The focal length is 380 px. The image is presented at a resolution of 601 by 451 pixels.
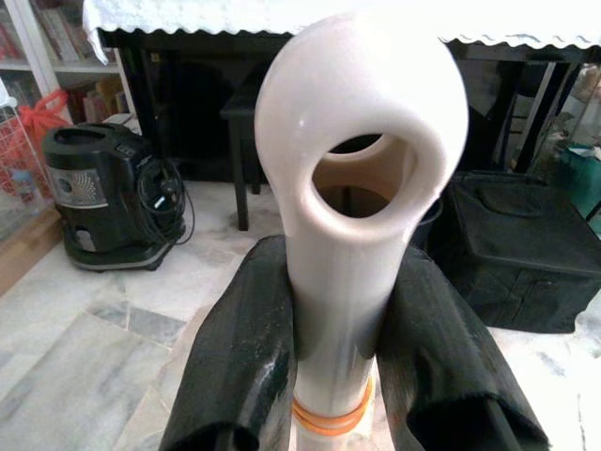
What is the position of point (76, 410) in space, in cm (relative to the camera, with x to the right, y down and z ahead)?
(-49.3, 40.6, 82.8)

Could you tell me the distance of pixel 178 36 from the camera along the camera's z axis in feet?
3.42

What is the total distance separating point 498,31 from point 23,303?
4.796 ft

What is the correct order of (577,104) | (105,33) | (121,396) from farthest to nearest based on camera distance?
(577,104)
(105,33)
(121,396)

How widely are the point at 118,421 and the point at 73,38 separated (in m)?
1.45

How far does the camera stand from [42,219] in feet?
4.07

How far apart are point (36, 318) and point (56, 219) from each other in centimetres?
37.4

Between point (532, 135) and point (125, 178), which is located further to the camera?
point (532, 135)

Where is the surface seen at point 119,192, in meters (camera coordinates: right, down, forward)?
(-0.497, -0.083, 1.033)

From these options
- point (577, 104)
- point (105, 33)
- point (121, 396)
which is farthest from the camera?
point (577, 104)

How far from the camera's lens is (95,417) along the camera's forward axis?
0.82 metres

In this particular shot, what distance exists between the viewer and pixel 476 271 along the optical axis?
0.93m

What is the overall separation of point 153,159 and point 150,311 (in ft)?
1.39

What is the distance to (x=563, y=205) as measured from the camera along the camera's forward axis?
3.631ft

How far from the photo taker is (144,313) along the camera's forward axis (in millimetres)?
1037

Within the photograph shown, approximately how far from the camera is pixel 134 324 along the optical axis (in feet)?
3.29

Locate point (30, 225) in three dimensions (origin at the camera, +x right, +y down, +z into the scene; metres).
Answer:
(-0.866, 0.007, 1.211)

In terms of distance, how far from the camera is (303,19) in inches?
39.33

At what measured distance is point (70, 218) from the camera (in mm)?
1072

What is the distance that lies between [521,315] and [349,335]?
3.517ft

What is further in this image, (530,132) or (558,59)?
(530,132)

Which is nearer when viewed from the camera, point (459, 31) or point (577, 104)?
point (459, 31)

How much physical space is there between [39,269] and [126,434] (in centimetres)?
64.9
